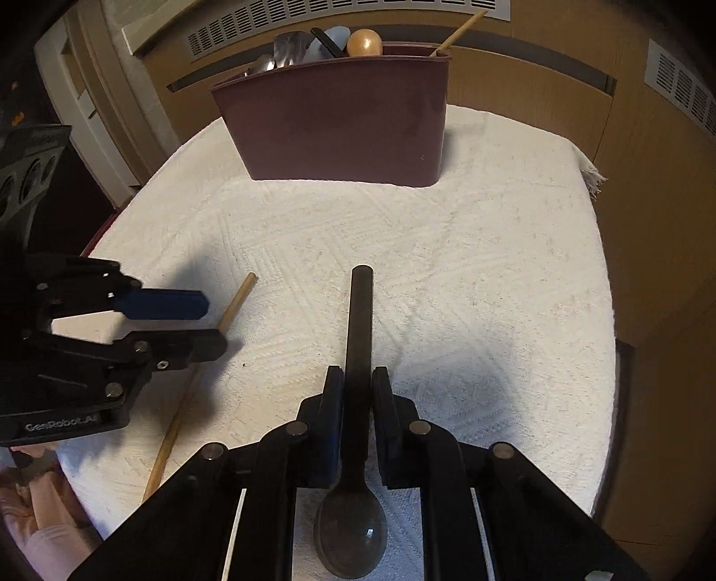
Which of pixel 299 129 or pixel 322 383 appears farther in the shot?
pixel 299 129

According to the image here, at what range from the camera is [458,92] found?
0.276m

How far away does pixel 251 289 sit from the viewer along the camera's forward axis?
166mm

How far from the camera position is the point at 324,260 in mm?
169

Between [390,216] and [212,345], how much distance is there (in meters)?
0.139

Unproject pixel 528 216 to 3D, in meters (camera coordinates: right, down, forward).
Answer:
(0.128, -0.065, 0.170)

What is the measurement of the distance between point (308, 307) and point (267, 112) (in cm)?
15.3

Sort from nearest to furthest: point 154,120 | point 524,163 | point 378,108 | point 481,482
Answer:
1. point 481,482
2. point 378,108
3. point 524,163
4. point 154,120

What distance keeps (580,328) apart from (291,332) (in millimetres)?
170

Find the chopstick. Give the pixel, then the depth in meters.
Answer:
(237, 299), 0.163 meters

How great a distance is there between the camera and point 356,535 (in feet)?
0.249

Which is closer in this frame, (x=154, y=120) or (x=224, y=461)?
(x=224, y=461)

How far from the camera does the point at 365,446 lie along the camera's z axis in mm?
108

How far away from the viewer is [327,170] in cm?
20.5

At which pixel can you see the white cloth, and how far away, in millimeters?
(492, 268), 151 millimeters

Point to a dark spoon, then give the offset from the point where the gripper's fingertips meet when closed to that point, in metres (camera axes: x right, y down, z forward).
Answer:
(360,322), offset (0.001, -0.027, 0.011)

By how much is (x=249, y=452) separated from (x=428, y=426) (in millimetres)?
56

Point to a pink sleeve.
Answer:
(40, 536)

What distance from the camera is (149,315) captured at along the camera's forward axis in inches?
4.92

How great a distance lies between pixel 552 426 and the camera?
0.332 feet

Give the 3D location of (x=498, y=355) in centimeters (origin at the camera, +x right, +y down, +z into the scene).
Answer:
(7.2, 2.7, 12.5)
